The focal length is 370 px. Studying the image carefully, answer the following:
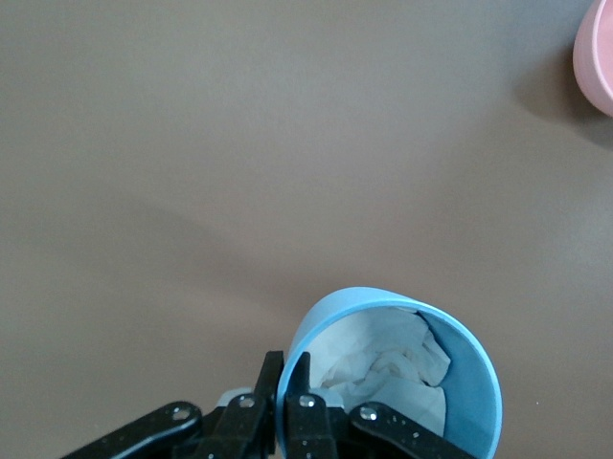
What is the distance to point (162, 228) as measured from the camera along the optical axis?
352 millimetres

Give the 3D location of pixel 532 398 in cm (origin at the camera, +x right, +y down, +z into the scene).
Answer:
(22.8, 16.9, 37.6)

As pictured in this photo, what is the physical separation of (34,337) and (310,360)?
0.346m

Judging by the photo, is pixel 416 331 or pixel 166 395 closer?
pixel 416 331

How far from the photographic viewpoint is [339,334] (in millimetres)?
167

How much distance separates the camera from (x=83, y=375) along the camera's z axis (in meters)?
0.374

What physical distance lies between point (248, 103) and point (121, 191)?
0.145 meters

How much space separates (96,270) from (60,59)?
0.195 m

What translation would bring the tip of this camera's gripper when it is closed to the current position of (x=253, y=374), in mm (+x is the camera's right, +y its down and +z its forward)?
(-46, 80, 210)

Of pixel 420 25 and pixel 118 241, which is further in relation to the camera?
pixel 118 241

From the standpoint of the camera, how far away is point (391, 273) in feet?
1.176

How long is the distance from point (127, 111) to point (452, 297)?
353mm

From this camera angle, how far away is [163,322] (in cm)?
36.6

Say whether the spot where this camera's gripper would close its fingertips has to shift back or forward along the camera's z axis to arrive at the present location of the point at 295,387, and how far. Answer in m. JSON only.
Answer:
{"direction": "back", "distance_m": 0.034}

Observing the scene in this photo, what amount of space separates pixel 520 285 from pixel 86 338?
43.2 centimetres

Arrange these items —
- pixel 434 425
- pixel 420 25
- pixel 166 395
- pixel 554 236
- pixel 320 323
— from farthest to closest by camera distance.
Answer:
pixel 166 395
pixel 554 236
pixel 420 25
pixel 434 425
pixel 320 323

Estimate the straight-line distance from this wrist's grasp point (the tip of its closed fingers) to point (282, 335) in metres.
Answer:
0.207

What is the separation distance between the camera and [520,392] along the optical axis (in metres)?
0.375

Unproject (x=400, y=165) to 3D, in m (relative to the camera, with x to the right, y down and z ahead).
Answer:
(0.085, -0.063, 0.345)

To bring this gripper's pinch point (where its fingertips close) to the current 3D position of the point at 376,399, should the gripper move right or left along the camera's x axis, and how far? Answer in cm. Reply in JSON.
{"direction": "right", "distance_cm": 4.1}

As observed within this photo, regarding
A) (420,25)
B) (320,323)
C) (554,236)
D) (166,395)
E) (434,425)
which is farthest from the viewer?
(166,395)

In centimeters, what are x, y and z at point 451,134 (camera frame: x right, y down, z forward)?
(13.1, -9.1, 34.0)

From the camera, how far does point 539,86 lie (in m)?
0.334

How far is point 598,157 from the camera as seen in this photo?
13.49 inches

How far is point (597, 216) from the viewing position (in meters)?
0.351

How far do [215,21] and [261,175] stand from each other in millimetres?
141

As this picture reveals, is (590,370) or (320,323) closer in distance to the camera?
(320,323)
